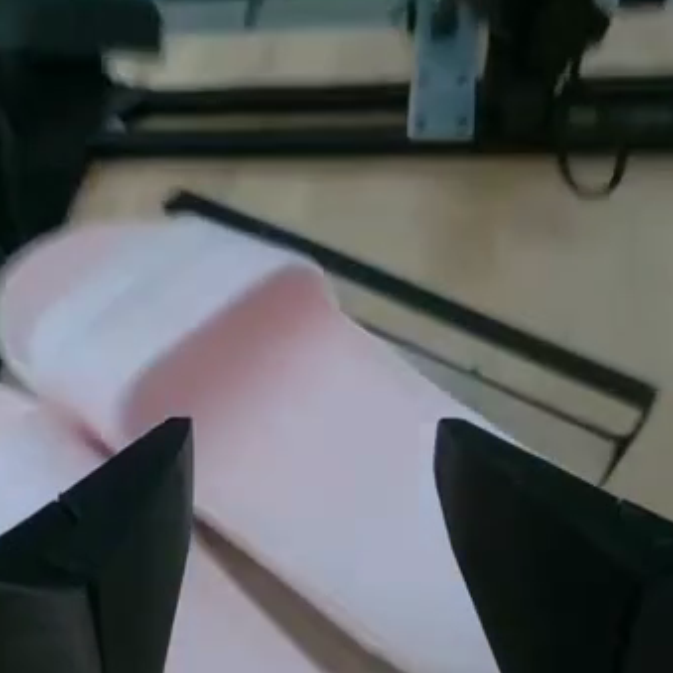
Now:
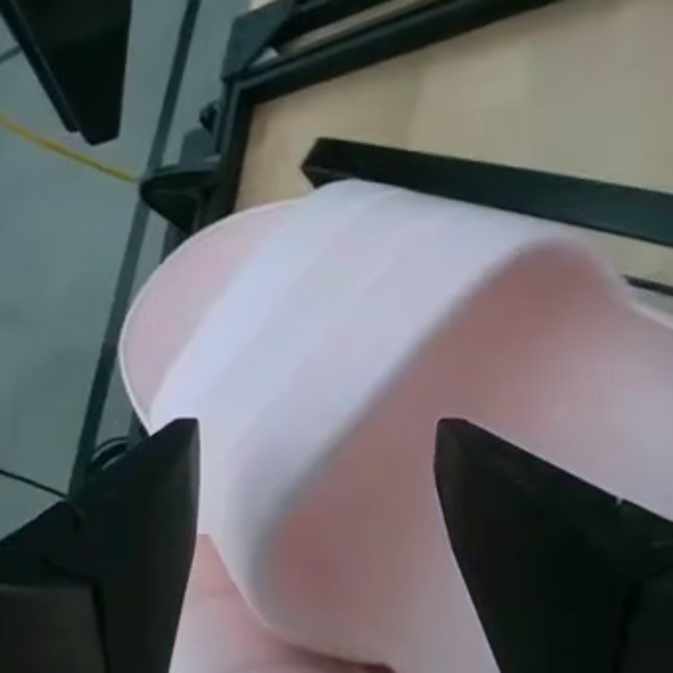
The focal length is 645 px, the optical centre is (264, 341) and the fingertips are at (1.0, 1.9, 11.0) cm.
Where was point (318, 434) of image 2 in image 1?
[130, 368]
